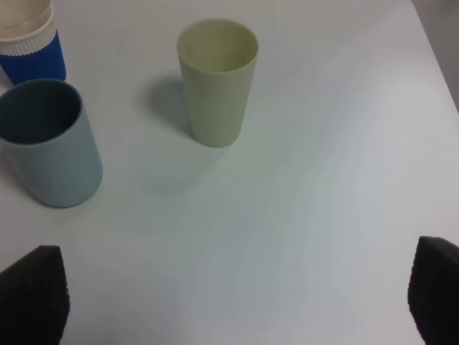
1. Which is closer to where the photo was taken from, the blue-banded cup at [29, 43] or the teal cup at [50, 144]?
The teal cup
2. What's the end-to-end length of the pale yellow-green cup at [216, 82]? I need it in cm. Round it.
12 cm
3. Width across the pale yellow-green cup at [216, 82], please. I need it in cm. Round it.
6 cm
